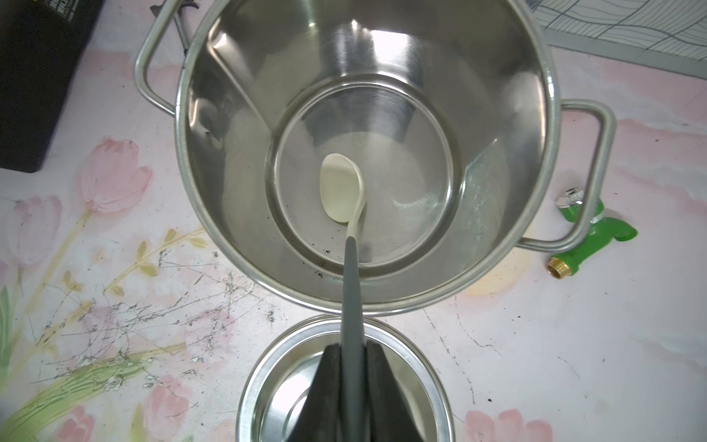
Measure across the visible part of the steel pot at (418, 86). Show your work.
Physical size: about 27.9 cm
Opposite edges: (178, 157), (608, 157)
Size in the image = 608 - 178 = 430 px
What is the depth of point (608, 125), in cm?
15.3
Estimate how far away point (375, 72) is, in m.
0.326
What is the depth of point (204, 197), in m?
0.174
